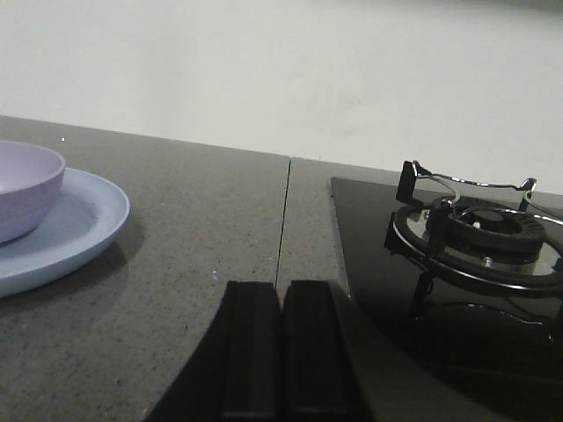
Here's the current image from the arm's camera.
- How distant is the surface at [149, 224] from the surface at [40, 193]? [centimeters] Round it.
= 11
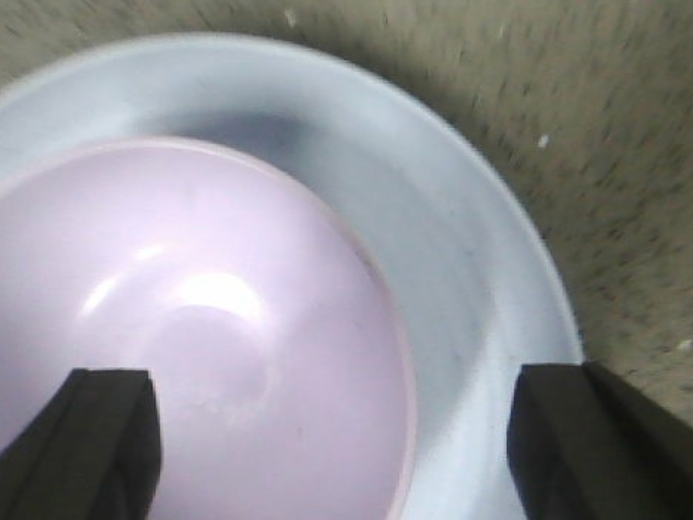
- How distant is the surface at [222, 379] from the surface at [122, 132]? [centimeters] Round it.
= 9
